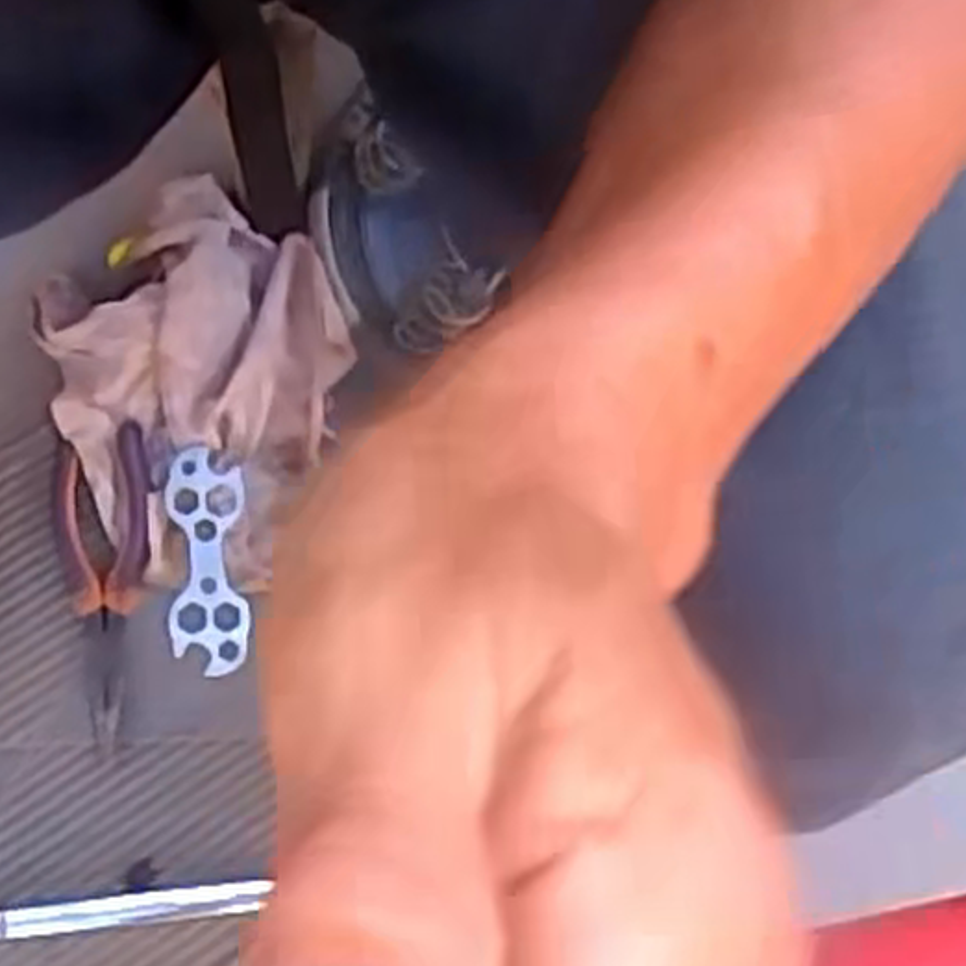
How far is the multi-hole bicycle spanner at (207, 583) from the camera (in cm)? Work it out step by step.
Edges: (203, 446), (212, 678)
Physical size parallel to the image plane ≈ 13.2 cm
Size in the image = sqrt((212 - 203)^2 + (678 - 446)^2) = 232 px
Focal length ≈ 1400 px
Distance from the camera = focal length * physical size / size in the image = 1400 * 13.2 / 232 = 79.7 cm
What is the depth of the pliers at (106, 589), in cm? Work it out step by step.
Edges: (119, 430), (117, 746)
Physical size parallel to the image plane ≈ 17.7 cm
Size in the image = sqrt((119 - 117)^2 + (746 - 430)^2) = 316 px
Distance from the camera = focal length * physical size / size in the image = 1400 * 17.7 / 316 = 78.4 cm
